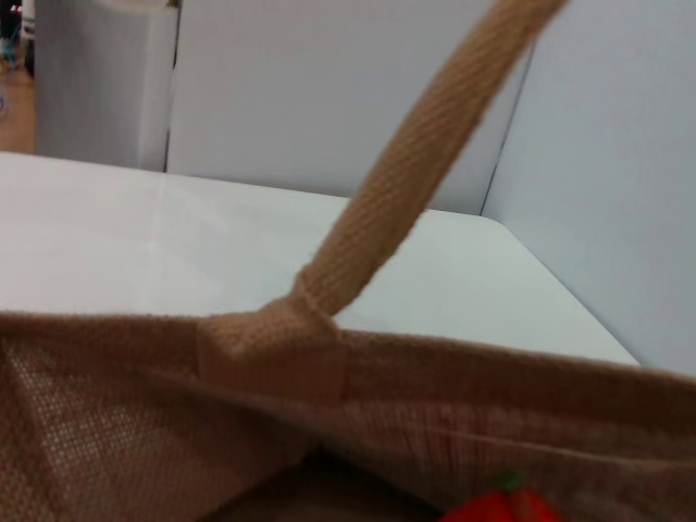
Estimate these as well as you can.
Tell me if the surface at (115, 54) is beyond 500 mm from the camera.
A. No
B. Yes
B. Yes
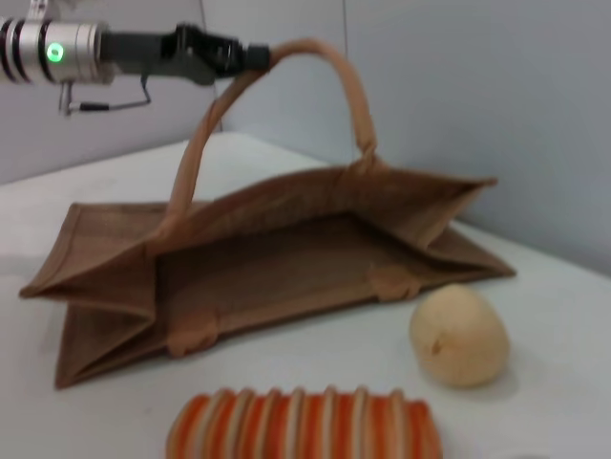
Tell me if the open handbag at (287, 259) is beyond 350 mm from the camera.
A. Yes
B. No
A. Yes
